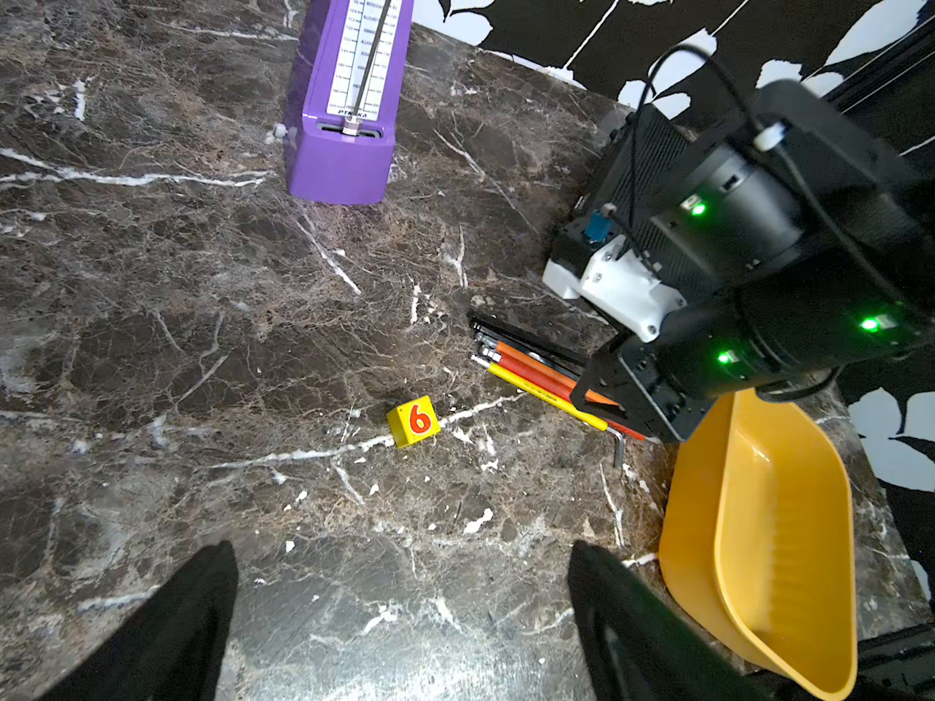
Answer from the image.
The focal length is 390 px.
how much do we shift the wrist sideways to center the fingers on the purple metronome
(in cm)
left 4.8
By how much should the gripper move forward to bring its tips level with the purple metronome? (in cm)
28.1
